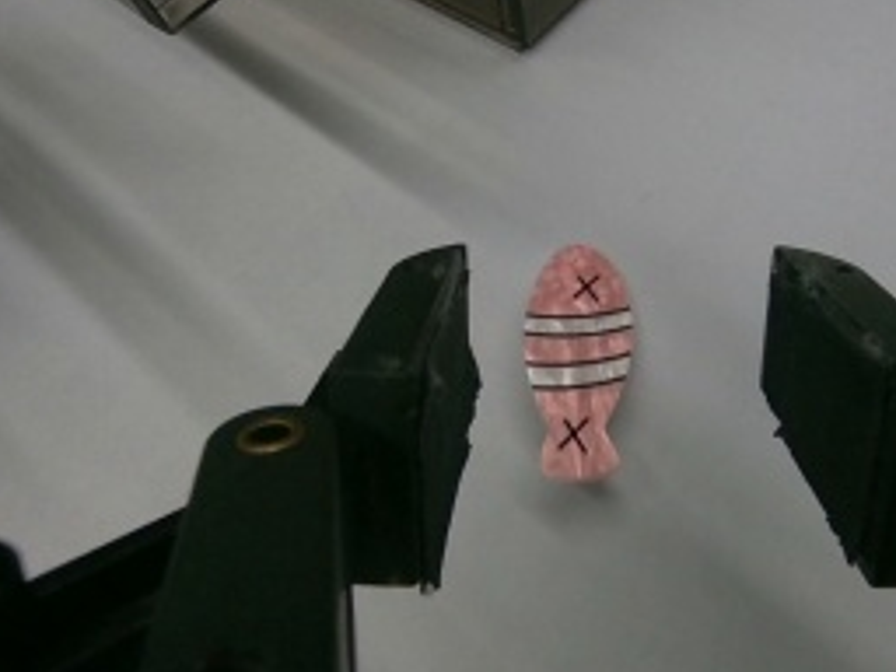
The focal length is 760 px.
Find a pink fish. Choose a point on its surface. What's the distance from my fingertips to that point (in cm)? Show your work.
Where the fingertips would meet: at (615, 302), depth ≈ 11.2 cm
Pink fish: at (579, 309), depth ≈ 16.1 cm
Forward = object depth − fingertip depth = 16.1 − 11.2 = 4.9 cm
Right of the fingertips ≈ -0.4 cm
Down from the fingertips ≈ 0.4 cm
Straight-line distance = √(forward² + right² + down²) = √(4.9² + (-0.4)² + 0.4²) = 4.9 cm
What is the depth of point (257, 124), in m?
0.206
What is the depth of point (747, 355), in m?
0.159
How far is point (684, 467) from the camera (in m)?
0.148
